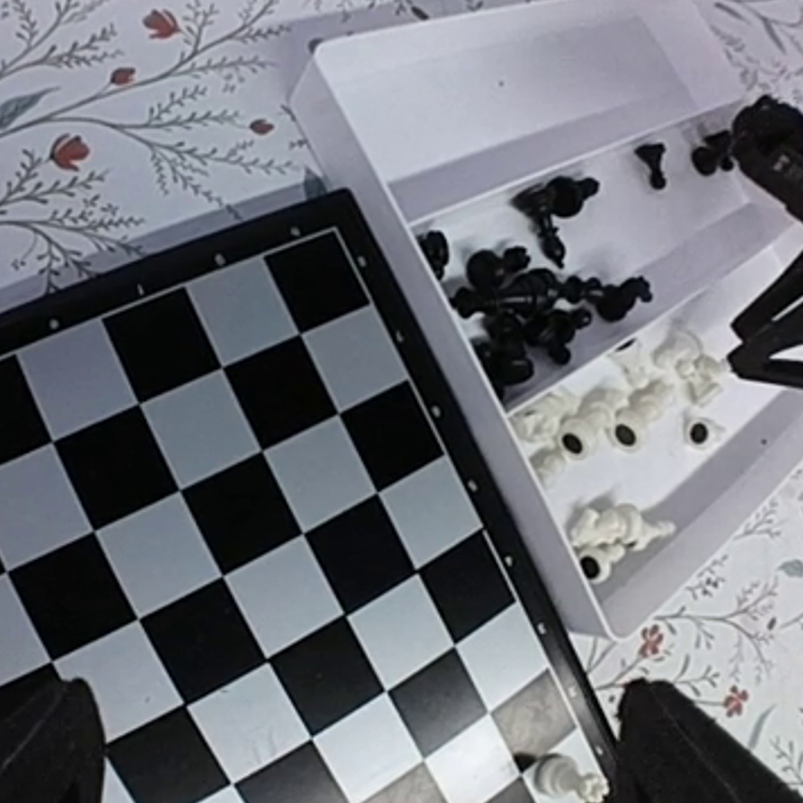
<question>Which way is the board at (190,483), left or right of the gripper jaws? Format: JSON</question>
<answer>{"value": "left"}</answer>
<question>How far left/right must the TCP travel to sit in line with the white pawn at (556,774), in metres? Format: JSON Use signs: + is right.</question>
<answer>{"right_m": 0.078}</answer>
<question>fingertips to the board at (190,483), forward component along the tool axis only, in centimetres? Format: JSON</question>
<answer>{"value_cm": 14.0}</answer>
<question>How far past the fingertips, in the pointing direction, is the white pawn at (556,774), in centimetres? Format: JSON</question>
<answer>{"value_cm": 10.3}</answer>
